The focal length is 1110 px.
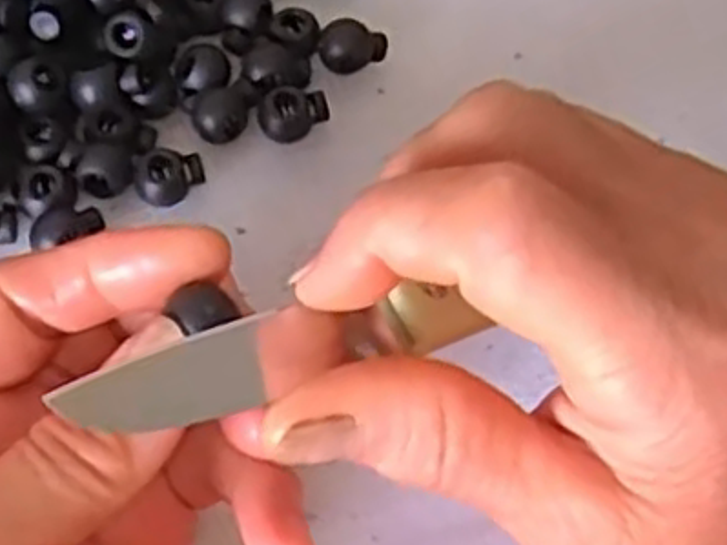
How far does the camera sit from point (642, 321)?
0.610 ft

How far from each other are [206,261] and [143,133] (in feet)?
0.329

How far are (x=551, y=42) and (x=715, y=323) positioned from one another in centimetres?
16.4

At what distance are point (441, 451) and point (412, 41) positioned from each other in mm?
162

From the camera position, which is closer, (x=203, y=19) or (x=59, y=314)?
(x=59, y=314)

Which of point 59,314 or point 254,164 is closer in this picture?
point 59,314

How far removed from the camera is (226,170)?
1.014 ft

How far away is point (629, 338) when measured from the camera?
18.6 centimetres

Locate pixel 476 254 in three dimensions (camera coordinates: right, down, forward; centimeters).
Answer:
(1.8, -0.3, 18.4)

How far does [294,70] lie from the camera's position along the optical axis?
0.313 meters

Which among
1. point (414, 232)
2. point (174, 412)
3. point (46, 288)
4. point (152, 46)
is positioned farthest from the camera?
point (152, 46)

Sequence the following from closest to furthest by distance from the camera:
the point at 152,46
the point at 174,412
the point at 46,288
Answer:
the point at 46,288
the point at 174,412
the point at 152,46

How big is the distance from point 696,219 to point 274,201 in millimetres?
132

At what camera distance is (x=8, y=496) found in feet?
0.642

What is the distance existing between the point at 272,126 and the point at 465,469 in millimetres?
136

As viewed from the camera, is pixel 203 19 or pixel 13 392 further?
pixel 203 19

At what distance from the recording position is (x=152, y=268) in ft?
0.709

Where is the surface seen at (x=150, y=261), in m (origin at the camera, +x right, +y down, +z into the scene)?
(-0.042, -0.002, 0.216)

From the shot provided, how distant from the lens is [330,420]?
0.202 m

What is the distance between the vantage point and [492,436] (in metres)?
0.205

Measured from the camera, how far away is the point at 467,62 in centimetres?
32.9

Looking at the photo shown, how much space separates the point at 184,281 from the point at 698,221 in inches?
3.81

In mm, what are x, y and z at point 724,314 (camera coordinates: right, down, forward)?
(60, 7, 190)
